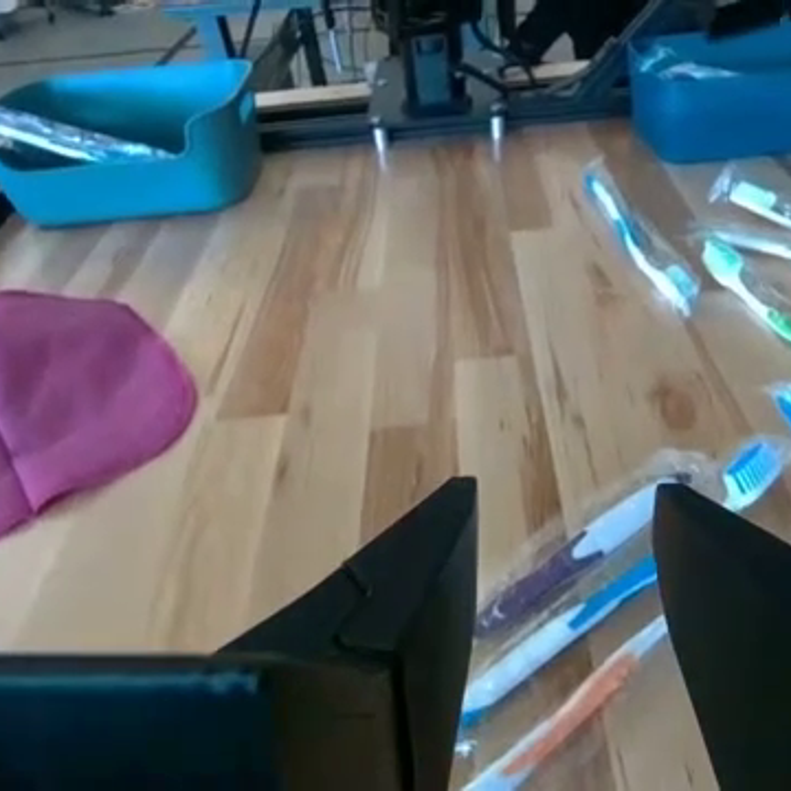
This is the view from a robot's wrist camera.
whats the distance to the blue-handled brush at column 625, row 585 from the gripper fingers
[m] Reply in plain English.
The blue-handled brush at column 625, row 585 is 0.173 m away.
